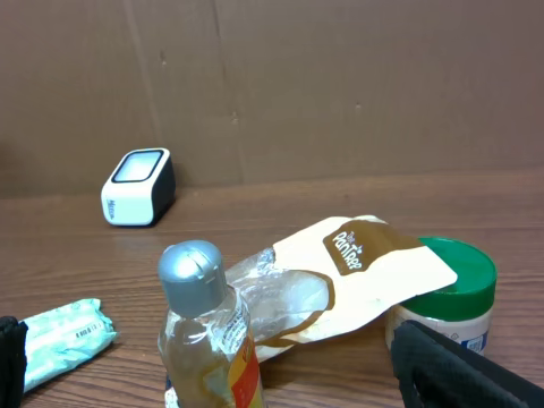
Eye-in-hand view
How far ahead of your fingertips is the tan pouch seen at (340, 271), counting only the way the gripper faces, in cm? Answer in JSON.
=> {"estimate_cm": 16.9}
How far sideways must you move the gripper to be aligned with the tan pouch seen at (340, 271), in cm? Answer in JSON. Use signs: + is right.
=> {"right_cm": 9.5}
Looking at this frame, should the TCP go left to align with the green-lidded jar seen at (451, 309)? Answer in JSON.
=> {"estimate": false}
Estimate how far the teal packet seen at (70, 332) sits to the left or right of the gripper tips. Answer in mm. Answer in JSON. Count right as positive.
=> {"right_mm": -141}
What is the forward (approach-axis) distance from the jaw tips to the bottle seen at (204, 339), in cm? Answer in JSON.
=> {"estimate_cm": 6.1}
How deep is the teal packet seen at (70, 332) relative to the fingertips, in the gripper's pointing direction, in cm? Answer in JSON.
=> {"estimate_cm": 19.2}
